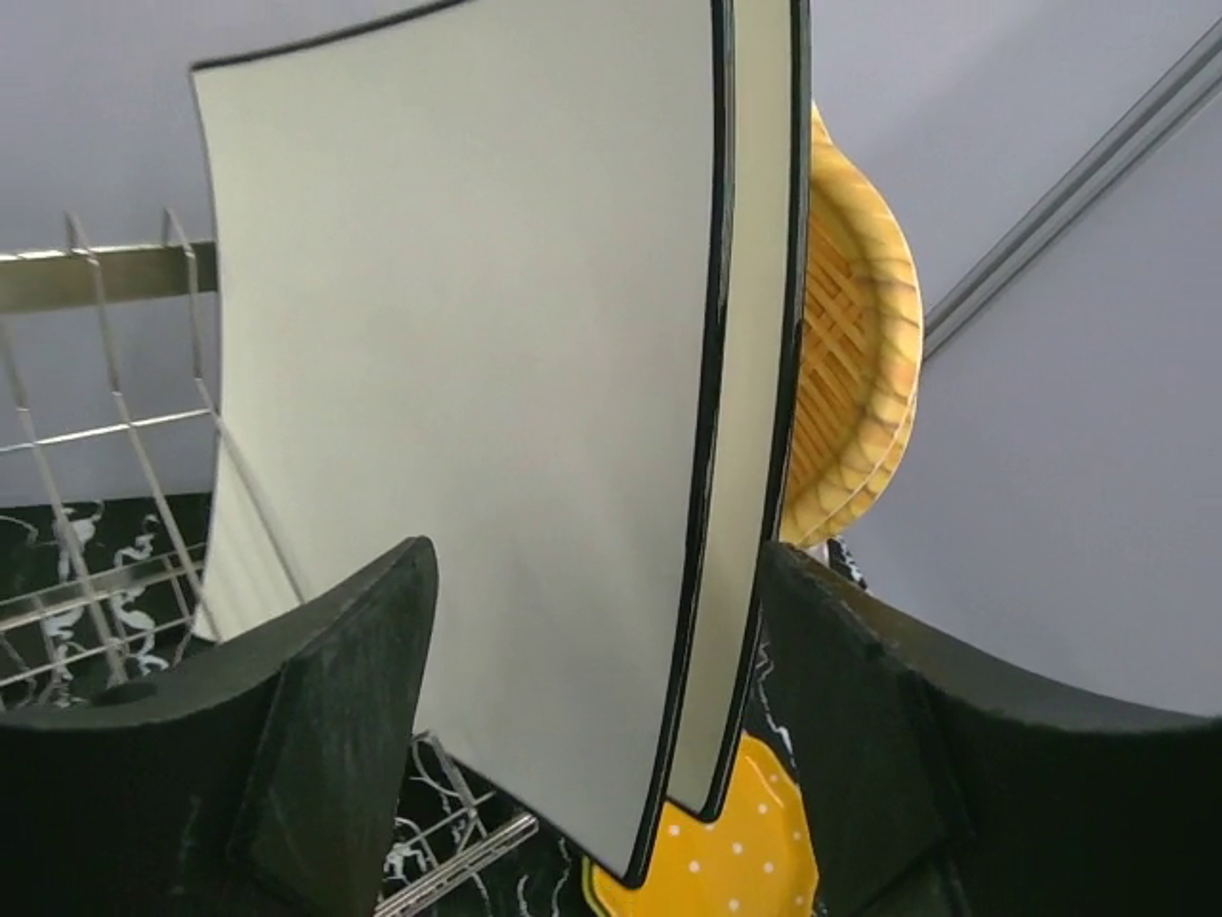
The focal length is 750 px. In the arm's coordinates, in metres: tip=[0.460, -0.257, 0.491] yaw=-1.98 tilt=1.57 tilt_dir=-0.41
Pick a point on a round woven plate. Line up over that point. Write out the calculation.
Round woven plate: at (863, 323)
Spot straight below the gripper: (495, 699)
Error right in the picture ≈ 0.057 m
Error up in the picture ≈ 0.068 m
Picture right, in the arm's axes = (cos(yaw), sin(yaw)) = (cos(-1.98), sin(-1.98)) = (-0.398, -0.917)
Picture up, in the arm's axes = (-sin(yaw), cos(yaw)) = (0.917, -0.398)
Move = error right × picture right + error up × picture up = 0.057 × (-0.398, -0.917) + 0.068 × (0.917, -0.398) = (0.040, -0.079) m
New position = tip + move = (0.460, -0.257) + (0.040, -0.079) = (0.500, -0.336) m
Distance to move = √(0.040² + (-0.079)²) = 0.089 m
Lined up before moving (within 0.02 m)? 0.089 ≥ 0.02, so no
